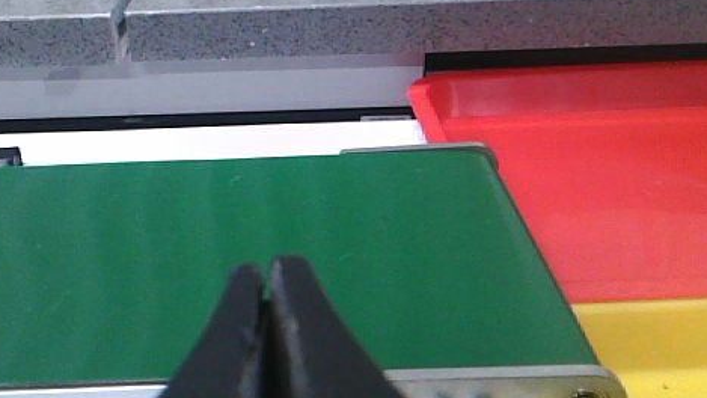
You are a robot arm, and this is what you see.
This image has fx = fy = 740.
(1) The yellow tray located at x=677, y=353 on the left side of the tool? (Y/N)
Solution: N.
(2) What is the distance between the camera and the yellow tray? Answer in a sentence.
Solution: I'd say 332 mm.
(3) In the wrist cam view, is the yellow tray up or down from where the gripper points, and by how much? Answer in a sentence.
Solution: Jog 144 mm down.
